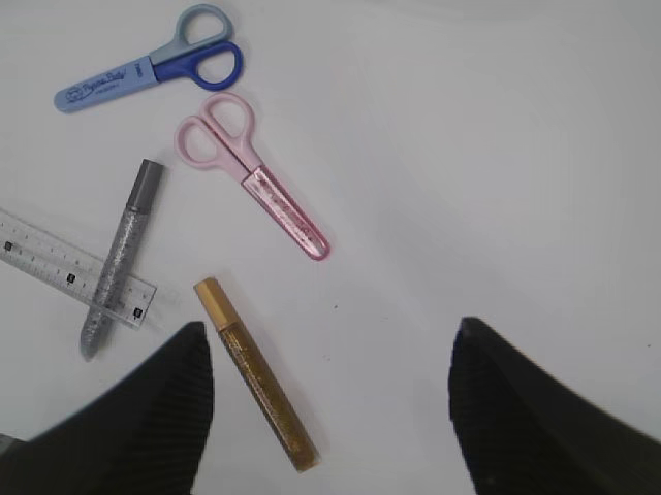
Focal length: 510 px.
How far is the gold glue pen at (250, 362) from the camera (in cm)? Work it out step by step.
Actual size ~ 12.7 cm
Opposite edges: (203, 280), (310, 467)
Size in pixels = sqrt((310 - 203)**2 + (467 - 280)**2) = 215 px
Depth = focal length * actual size / size in pixels = 510 * 12.7 / 215 = 30.1 cm
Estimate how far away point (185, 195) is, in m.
0.32
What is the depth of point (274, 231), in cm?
31.6
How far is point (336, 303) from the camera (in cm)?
31.2
